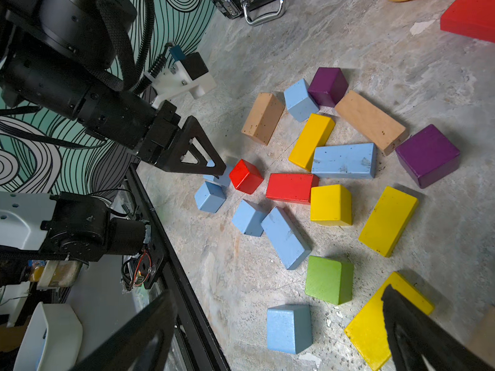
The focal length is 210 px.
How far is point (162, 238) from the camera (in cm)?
38.5
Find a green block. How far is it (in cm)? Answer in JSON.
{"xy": [328, 279], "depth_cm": 16.8}
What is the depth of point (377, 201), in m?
0.179
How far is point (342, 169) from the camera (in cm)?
20.4
